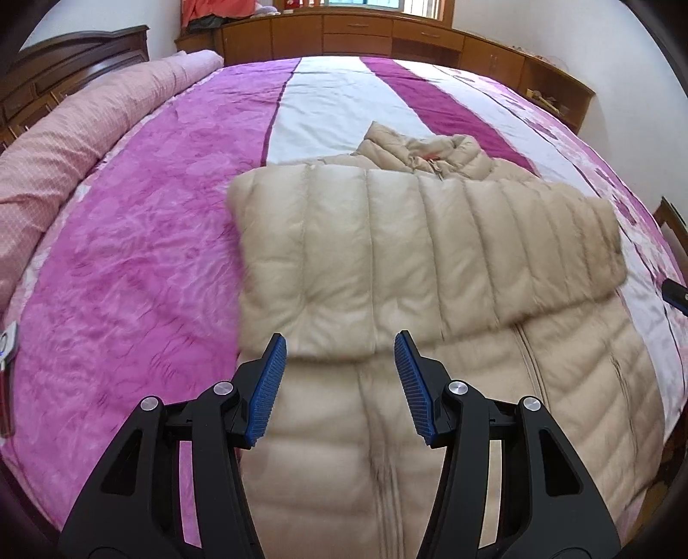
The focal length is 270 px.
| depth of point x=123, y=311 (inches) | 8 |
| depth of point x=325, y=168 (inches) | 8 |
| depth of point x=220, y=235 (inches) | 10 |
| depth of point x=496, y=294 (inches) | 7 |
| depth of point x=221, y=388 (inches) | 3 |
